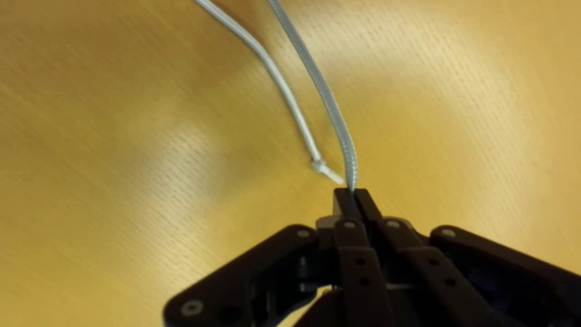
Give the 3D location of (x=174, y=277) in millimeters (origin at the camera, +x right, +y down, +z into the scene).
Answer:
(-104, 100, 296)

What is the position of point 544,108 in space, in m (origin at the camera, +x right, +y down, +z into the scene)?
(0.233, -0.053, 0.309)

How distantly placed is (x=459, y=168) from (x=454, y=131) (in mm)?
39

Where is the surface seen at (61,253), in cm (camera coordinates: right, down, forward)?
(-18.6, 7.1, 26.8)

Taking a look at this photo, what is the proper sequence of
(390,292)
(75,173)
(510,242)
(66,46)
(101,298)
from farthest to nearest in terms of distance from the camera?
(510,242) → (101,298) → (75,173) → (66,46) → (390,292)

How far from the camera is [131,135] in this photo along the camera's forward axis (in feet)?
0.812

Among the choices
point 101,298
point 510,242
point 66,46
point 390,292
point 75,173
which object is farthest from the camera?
point 510,242

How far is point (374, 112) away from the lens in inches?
10.91

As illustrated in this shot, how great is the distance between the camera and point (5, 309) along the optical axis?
0.275 metres

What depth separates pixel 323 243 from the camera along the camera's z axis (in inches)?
4.87

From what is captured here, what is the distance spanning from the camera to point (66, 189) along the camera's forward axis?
0.825 ft

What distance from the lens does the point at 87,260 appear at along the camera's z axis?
0.274m

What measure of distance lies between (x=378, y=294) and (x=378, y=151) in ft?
0.717

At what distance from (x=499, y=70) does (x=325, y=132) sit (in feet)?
0.526

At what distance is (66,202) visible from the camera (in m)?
0.255

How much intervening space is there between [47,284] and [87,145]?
0.129 m

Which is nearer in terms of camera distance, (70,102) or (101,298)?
(70,102)

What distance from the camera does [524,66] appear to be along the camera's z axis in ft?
0.948

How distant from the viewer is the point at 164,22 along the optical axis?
0.744 feet

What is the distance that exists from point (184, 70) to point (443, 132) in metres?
0.223

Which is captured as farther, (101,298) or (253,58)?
(101,298)

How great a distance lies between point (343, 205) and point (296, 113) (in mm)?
131
